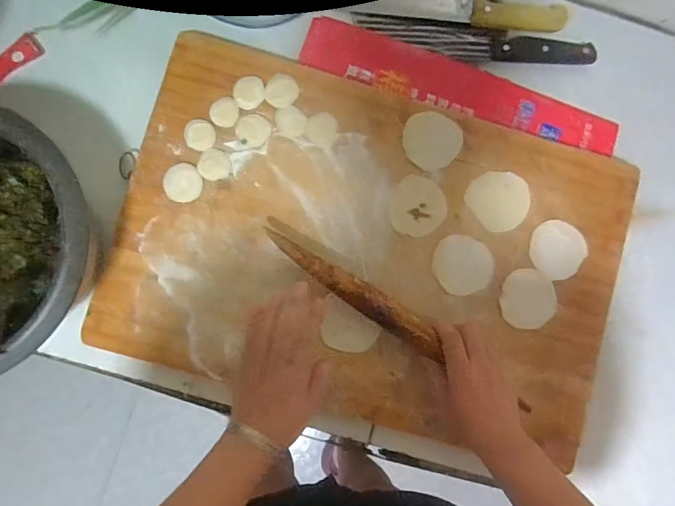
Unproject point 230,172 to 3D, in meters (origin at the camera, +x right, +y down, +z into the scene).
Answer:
(-0.121, -0.091, 0.499)

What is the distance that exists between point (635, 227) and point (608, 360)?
17.3 centimetres

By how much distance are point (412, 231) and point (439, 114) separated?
0.143m

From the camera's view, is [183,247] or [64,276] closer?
[64,276]

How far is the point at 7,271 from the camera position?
482 millimetres

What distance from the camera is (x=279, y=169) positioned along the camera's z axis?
1.643ft

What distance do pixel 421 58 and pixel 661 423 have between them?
1.777 feet

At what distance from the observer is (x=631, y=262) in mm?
562

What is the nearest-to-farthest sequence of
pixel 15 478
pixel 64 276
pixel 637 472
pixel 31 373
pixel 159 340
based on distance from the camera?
pixel 64 276 < pixel 159 340 < pixel 637 472 < pixel 31 373 < pixel 15 478

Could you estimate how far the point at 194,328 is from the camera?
488 millimetres

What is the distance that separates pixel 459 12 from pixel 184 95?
0.348 metres

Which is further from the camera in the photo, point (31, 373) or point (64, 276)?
point (31, 373)

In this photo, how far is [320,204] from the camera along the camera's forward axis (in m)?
0.499

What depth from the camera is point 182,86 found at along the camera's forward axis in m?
0.500

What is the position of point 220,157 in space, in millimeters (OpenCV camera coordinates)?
(-132, -107, 497)

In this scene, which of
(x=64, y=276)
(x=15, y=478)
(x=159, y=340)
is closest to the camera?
(x=64, y=276)

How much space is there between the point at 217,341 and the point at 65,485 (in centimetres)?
108.8

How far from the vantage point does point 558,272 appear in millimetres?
513

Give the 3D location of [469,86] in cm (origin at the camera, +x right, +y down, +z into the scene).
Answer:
(16.5, -20.8, 55.4)

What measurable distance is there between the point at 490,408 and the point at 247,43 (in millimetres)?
482

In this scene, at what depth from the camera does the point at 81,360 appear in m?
0.497

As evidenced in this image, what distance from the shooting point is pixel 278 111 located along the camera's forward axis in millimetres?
503

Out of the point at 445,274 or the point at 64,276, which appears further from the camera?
the point at 445,274
